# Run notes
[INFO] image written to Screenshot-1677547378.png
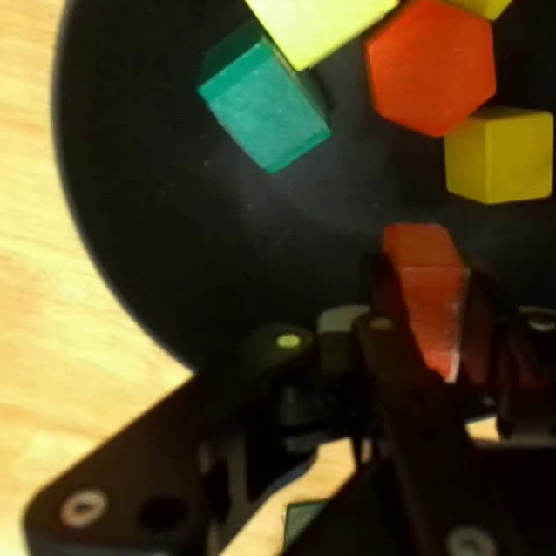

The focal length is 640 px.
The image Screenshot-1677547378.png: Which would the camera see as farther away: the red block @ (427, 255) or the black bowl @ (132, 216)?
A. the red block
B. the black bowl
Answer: B. the black bowl
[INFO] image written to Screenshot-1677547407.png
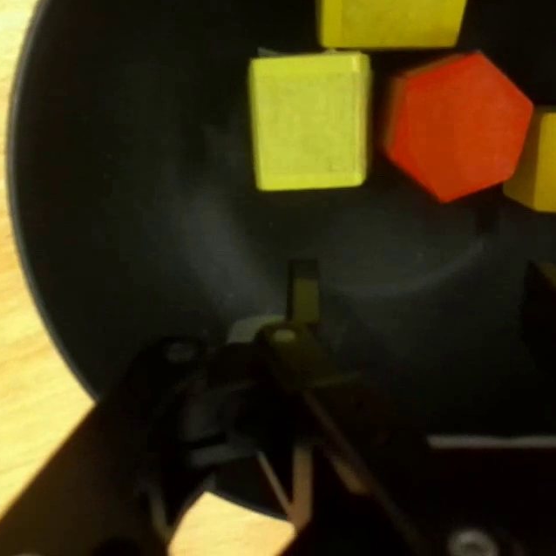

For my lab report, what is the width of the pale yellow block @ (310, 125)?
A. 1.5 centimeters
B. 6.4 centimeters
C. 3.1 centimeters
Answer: C. 3.1 centimeters
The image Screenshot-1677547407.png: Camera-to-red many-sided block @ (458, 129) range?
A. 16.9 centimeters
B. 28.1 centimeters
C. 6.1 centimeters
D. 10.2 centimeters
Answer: A. 16.9 centimeters
